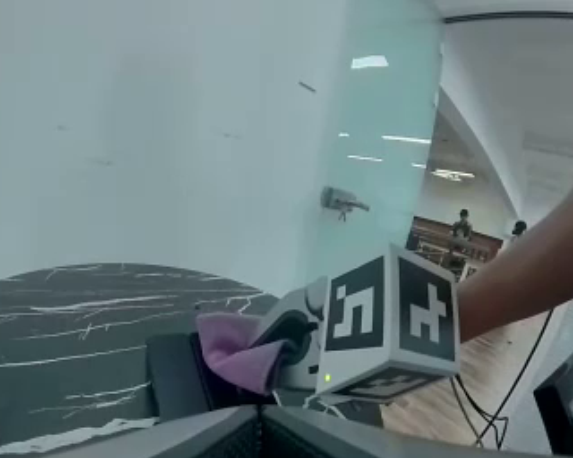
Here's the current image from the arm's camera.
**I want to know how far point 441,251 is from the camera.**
152.2 inches

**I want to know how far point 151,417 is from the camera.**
9.3 inches

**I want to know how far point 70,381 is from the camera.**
9.6 inches

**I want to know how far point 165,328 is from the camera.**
17.0 inches

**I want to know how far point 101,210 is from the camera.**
25.7 inches

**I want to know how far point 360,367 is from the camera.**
5.0 inches

